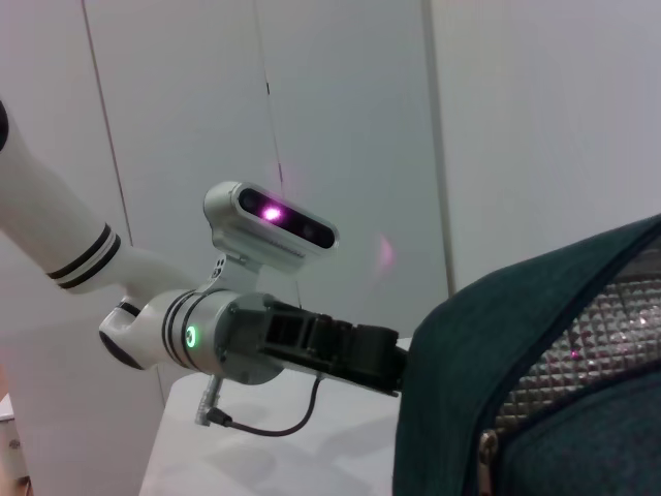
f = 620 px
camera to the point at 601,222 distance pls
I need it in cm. 84.7
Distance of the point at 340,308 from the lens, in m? 1.573
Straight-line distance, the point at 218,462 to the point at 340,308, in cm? 103.2
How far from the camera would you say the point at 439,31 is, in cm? 134.3
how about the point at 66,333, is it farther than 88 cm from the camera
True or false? True
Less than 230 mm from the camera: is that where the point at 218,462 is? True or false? False
